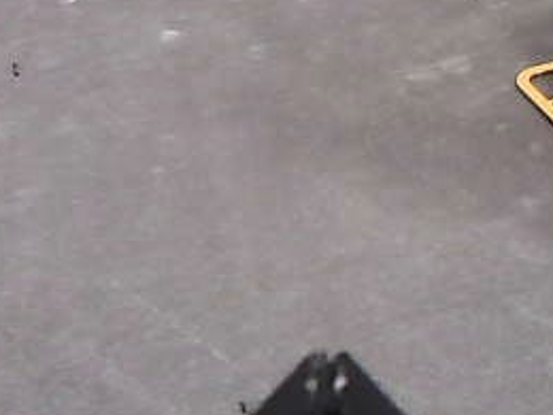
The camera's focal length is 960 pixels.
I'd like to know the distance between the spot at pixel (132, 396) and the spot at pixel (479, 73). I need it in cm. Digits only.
22.3

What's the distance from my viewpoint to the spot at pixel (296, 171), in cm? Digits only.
37.5

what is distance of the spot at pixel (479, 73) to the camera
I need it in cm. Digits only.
42.5

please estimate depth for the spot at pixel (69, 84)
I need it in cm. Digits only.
45.0

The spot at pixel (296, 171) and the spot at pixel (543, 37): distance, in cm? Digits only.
15.4

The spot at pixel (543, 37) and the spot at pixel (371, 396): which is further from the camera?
spot at pixel (543, 37)

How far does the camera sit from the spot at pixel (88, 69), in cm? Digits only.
46.1

